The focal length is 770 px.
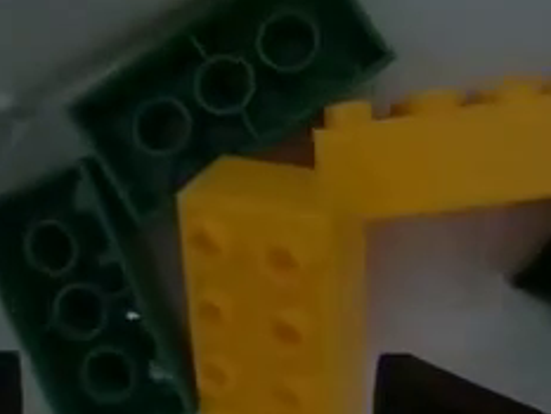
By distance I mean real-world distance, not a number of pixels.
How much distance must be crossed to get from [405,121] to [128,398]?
0.085 meters

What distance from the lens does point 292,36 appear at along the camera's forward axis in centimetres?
17.1

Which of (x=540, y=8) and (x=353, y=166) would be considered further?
(x=540, y=8)

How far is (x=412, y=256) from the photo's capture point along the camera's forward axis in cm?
19.2

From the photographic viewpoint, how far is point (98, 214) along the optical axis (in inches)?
6.70

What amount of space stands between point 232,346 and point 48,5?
7.5 centimetres

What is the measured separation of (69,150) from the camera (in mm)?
184

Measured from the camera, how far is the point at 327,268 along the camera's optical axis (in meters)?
0.144

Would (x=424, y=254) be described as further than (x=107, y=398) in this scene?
Yes

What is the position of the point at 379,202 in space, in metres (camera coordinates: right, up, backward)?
(0.020, 0.001, -0.157)

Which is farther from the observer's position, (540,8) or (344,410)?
(540,8)

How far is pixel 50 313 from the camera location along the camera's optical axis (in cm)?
17.3

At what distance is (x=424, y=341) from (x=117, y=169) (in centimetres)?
8.6

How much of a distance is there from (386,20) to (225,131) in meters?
0.049

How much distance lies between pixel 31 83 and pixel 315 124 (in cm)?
6.5

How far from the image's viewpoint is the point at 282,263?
14.6cm

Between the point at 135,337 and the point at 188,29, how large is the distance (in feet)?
0.228

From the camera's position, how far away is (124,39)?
0.564ft

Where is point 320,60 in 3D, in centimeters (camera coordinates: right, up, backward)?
(0.9, 3.1, -17.0)

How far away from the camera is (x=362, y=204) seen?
157mm

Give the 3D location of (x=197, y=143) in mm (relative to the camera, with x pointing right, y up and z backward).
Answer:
(-18, 14, -170)
